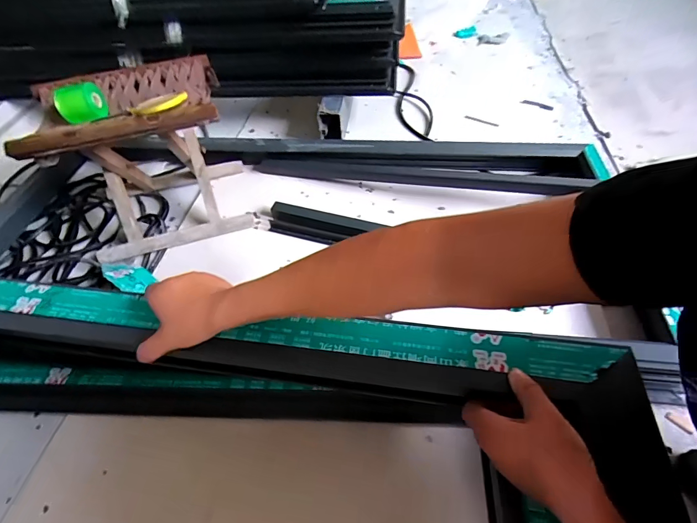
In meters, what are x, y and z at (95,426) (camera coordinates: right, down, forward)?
(-0.380, 0.248, 0.550)

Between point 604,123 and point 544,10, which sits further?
point 544,10

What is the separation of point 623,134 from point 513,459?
99.6 cm

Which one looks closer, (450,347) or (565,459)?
(565,459)

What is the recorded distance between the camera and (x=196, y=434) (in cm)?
57.0

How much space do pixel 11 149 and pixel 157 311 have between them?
0.423m

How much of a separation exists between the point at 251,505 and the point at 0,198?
95.9cm

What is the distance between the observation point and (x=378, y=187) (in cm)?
89.5

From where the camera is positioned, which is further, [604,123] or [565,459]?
[604,123]

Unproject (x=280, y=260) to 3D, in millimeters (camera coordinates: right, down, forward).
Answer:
(-143, -1, 781)

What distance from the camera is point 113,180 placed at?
72.9 centimetres

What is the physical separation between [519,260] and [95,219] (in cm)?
91.5

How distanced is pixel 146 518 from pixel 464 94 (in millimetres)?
1241

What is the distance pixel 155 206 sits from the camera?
3.000 ft

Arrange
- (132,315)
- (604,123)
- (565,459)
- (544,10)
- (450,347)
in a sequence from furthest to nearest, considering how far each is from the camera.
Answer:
(544,10) > (604,123) > (132,315) > (450,347) > (565,459)

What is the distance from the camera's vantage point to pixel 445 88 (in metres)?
1.211

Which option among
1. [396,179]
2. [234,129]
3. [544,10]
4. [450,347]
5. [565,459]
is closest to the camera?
[565,459]

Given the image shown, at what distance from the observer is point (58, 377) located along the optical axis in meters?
0.535

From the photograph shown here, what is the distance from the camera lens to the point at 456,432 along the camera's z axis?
1.714 feet

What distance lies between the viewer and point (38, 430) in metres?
0.557

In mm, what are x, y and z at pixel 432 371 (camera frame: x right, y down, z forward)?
(87, 113, 384)

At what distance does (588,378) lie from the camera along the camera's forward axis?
36.4 centimetres

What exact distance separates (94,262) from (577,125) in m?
1.200
